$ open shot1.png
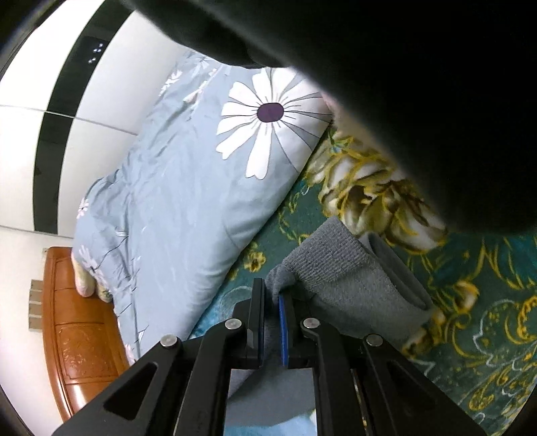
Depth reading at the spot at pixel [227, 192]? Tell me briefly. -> Maybe 285 mm.
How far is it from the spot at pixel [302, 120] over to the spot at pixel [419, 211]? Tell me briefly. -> ~167 mm
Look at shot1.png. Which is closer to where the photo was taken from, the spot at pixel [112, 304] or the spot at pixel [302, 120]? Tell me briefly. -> It looks like the spot at pixel [302, 120] is nearer.
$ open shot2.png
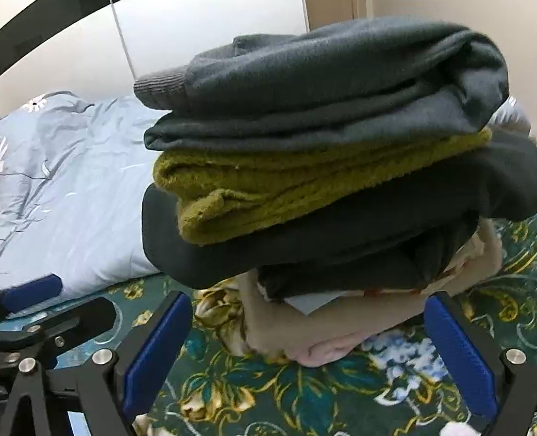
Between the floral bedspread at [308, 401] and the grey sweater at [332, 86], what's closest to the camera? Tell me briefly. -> The nearer one is the grey sweater.
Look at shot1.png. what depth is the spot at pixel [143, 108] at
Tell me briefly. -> It's about 1010 mm away.
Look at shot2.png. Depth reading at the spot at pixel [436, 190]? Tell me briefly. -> Roughly 199 mm.
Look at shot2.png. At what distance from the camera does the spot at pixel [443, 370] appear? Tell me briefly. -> 271 mm from the camera.
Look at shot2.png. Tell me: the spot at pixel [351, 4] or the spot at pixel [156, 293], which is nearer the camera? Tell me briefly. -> That's the spot at pixel [156, 293].
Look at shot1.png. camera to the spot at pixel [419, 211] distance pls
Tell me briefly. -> I'd estimate 167 mm.
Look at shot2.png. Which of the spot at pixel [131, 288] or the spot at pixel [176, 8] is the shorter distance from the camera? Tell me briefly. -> The spot at pixel [131, 288] is closer.
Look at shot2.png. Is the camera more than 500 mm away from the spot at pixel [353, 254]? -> No
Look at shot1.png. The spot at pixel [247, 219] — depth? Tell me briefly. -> Around 278 mm.
